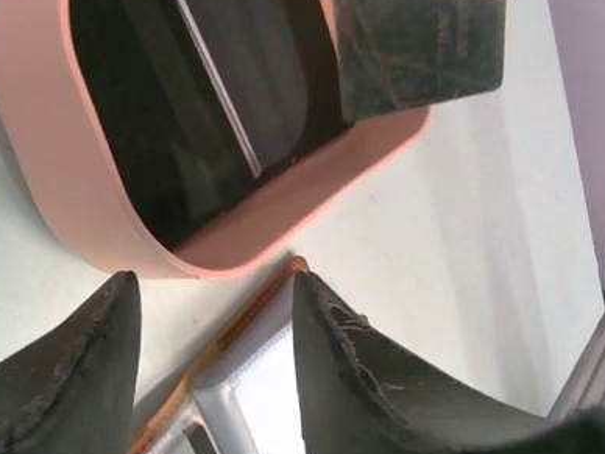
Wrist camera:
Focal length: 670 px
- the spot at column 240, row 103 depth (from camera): 24 centimetres.
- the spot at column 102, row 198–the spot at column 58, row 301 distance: 5 centimetres.
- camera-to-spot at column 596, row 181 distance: 72 centimetres.
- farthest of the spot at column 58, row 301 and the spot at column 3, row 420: The spot at column 58, row 301.
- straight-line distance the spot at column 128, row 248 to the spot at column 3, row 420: 9 centimetres.
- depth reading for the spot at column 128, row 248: 16 centimetres.
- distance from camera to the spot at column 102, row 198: 15 centimetres.
